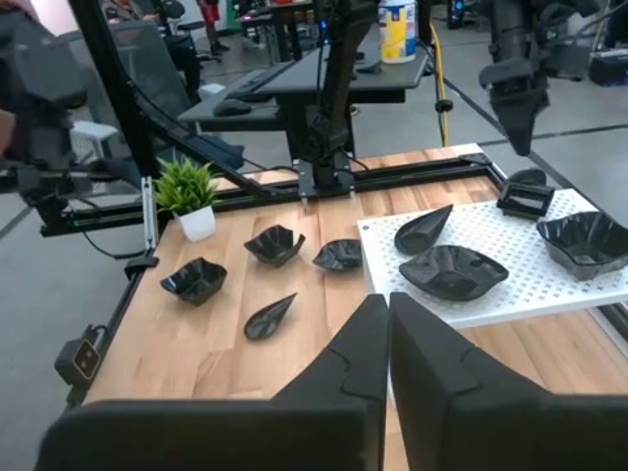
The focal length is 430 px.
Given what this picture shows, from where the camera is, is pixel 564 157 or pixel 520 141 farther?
pixel 564 157

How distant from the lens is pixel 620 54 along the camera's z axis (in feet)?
12.32

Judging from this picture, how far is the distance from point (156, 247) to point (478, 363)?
871mm

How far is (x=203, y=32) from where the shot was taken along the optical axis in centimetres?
543.7

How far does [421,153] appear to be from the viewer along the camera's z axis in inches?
41.77

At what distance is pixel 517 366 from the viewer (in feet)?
1.68

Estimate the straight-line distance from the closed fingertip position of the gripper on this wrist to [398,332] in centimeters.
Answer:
2.4

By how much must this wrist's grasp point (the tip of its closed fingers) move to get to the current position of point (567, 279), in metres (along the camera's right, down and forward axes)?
(0.255, 0.028, 0.330)

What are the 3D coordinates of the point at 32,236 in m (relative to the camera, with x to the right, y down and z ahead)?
(-1.718, 0.004, 2.731)

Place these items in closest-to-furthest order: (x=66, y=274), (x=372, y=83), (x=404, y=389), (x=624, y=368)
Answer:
1. (x=404, y=389)
2. (x=624, y=368)
3. (x=372, y=83)
4. (x=66, y=274)

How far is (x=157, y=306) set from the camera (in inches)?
28.20

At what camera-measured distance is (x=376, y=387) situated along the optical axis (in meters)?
0.06

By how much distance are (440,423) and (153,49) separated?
1.95m

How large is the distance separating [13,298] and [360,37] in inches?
88.76

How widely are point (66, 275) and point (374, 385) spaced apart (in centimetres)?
260.7

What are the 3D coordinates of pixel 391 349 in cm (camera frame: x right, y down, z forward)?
(1.6, 2.4, 8.7)

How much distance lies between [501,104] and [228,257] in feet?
1.74

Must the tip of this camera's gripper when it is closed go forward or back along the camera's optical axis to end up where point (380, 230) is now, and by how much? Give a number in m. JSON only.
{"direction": "forward", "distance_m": 0.457}

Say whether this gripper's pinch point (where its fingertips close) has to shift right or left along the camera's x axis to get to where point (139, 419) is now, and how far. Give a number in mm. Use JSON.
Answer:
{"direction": "left", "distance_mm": 34}

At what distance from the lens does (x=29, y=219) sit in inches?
116.01

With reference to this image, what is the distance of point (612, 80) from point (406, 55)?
344.1 centimetres

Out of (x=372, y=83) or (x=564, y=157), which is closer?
(x=372, y=83)

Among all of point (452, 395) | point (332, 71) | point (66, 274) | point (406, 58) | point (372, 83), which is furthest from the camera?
point (66, 274)

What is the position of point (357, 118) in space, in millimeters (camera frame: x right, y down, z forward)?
(383, -1006, 3641)

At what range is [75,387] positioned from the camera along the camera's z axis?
0.58 meters

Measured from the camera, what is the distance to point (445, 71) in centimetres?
460.0

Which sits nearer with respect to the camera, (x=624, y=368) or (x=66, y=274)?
(x=624, y=368)
